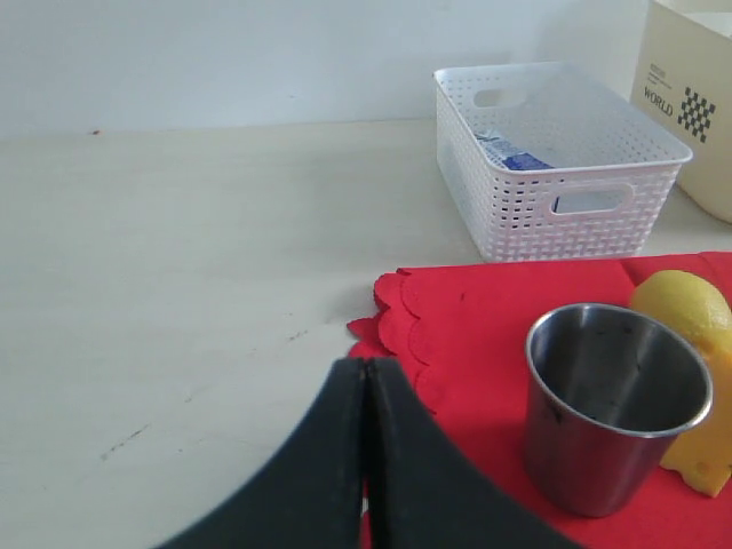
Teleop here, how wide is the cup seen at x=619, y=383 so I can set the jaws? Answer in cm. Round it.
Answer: I'd say 10 cm.
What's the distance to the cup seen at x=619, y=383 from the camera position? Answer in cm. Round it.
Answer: Its depth is about 29 cm.
